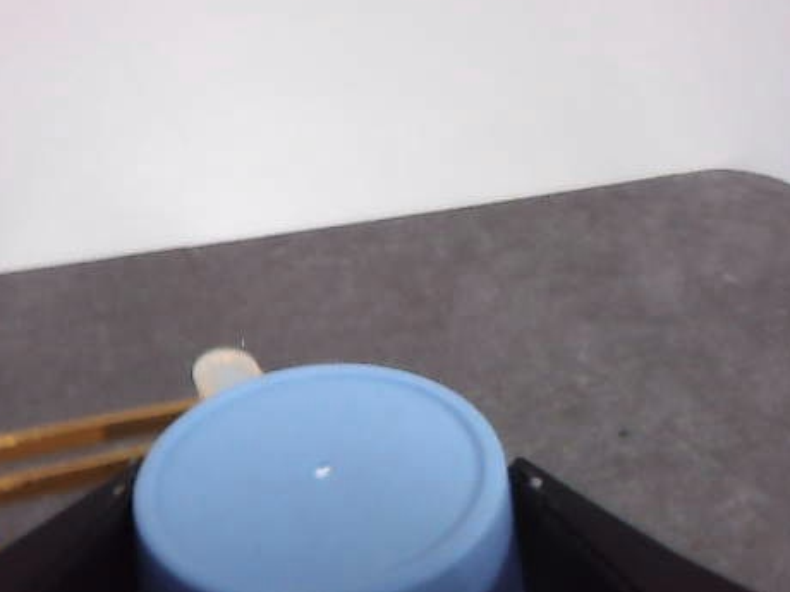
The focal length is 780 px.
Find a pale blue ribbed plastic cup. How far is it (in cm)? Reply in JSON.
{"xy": [334, 582], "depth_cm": 9.5}
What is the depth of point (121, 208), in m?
0.56
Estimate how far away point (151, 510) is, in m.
0.11
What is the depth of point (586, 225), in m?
0.64
